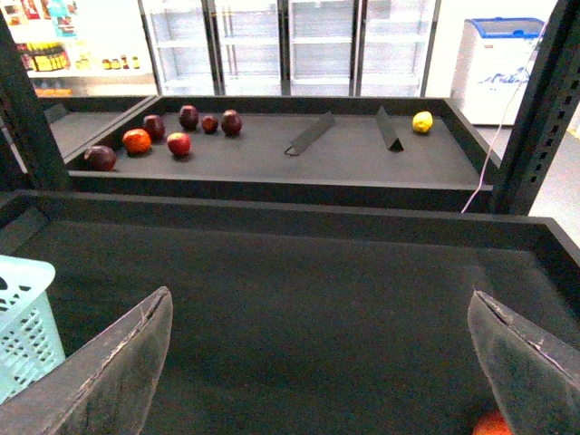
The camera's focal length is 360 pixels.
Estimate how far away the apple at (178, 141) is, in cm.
118.5
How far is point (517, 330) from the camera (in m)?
0.081
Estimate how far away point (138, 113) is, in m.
1.379
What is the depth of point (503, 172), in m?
0.763
